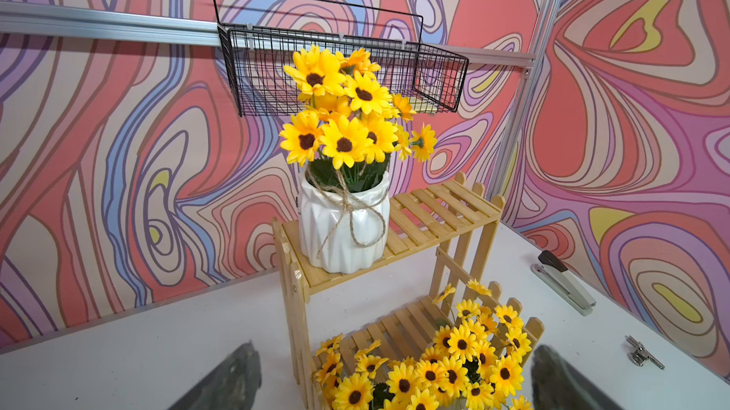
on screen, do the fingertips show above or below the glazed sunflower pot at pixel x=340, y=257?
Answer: In the picture, the fingertips are below the glazed sunflower pot at pixel x=340, y=257.
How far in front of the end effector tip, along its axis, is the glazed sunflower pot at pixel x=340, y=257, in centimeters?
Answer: The glazed sunflower pot at pixel x=340, y=257 is 14 centimeters ahead.
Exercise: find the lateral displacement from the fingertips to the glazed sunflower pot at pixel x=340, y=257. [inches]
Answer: Approximately 2 inches left.
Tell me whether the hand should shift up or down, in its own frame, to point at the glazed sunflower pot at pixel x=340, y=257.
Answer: For pointing at the glazed sunflower pot at pixel x=340, y=257, the required vertical shift in the end effector's frame is down.
